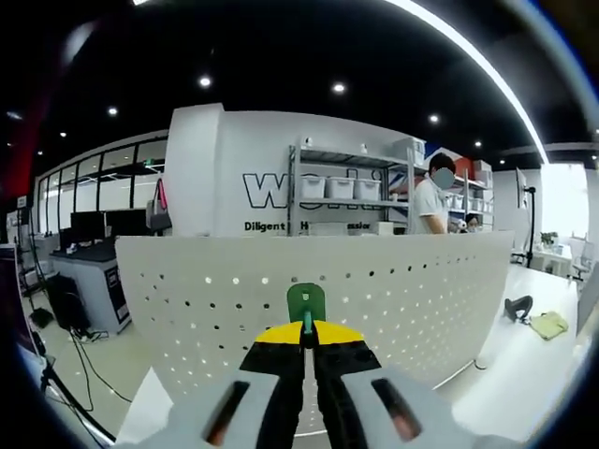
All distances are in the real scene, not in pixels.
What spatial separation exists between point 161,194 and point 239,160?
1.11 metres

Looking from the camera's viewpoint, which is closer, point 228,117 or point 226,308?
point 226,308

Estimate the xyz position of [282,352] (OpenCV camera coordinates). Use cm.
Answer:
(-1.0, 5.5, 7.6)

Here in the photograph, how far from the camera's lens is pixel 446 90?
1.77m

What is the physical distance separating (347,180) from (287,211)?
92.3 cm

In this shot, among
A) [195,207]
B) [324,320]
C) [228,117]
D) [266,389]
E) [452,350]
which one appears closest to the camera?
[266,389]

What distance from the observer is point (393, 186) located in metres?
2.85

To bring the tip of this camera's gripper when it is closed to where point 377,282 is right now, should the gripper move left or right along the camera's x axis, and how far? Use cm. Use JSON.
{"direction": "right", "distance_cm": 7.9}

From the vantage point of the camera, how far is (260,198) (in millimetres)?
2539

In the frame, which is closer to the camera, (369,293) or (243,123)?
(369,293)

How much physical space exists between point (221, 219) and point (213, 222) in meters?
0.24

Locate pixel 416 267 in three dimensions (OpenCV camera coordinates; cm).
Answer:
(13.1, 4.5, 20.1)

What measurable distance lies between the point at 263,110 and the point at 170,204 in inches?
70.35

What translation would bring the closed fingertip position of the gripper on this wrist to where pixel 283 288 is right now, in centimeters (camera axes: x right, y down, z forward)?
(-1.7, 0.3, 4.8)

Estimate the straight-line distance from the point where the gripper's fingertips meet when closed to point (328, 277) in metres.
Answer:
0.06

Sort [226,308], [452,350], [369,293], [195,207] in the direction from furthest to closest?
[195,207]
[452,350]
[369,293]
[226,308]

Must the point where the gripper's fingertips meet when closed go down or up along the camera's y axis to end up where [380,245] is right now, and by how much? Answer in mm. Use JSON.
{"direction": "up", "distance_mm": 34}

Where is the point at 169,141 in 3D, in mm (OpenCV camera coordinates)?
(-1741, -1130, 1939)

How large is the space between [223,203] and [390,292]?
256.5cm

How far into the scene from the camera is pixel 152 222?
1.77m

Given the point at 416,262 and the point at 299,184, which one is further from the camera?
the point at 299,184

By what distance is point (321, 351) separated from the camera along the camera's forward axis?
7.2 centimetres

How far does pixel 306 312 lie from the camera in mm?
119

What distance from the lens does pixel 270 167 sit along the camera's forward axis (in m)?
2.52

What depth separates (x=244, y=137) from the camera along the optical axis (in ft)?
7.90

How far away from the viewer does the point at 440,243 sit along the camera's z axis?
0.21m

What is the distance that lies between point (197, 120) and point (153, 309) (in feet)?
8.73
